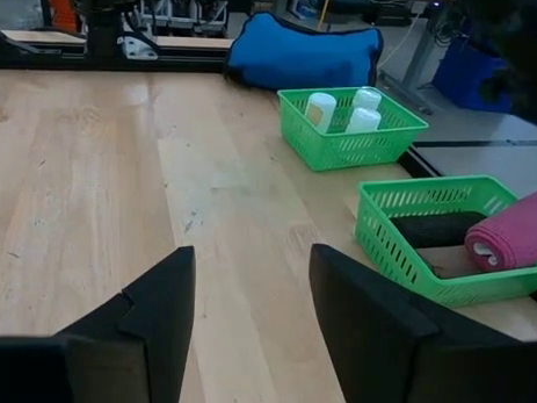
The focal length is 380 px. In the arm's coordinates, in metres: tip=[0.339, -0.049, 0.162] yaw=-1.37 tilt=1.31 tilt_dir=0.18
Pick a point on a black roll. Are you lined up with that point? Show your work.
Black roll: pixel (434, 230)
Where the gripper would land if it went straight down: below the image
Offset right in the image ≈ 0.197 m
Offset up in the image ≈ 0.174 m
Image right, in the arm's axes = (cos(yaw), sin(yaw)) = (cos(-1.37), sin(-1.37)) = (0.199, -0.980)
Image up, in the arm's axes = (-sin(yaw), cos(yaw)) = (0.980, 0.199)
Move = offset right × image right + offset up × image up = 0.197 × (0.199, -0.980) + 0.174 × (0.980, 0.199) = (0.210, -0.158) m
New position = tip + move = (0.339, -0.049) + (0.210, -0.158) = (0.549, -0.207) m
Length of the move = √(0.210² + (-0.158)²) = 0.263 m
Lined up (within 0.02 m)? 0.263 ≥ 0.02, so no
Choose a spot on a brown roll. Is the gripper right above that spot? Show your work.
Brown roll: pixel (445, 260)
Where the gripper would land if it went straight down: below the image
Offset right in the image ≈ 0.191 m
Offset up in the image ≈ 0.140 m
Image right, in the arm's axes = (cos(yaw), sin(yaw)) = (cos(-1.37), sin(-1.37)) = (0.199, -0.980)
Image up, in the arm's axes = (-sin(yaw), cos(yaw)) = (0.980, 0.199)
Move = offset right × image right + offset up × image up = 0.191 × (0.199, -0.980) + 0.140 × (0.980, 0.199) = (0.175, -0.159) m
New position = tip + move = (0.339, -0.049) + (0.175, -0.159) = (0.514, -0.208) m
Length of the move = √(0.175² + (-0.159)²) = 0.236 m
Lined up (within 0.02 m)? 0.236 ≥ 0.02, so no
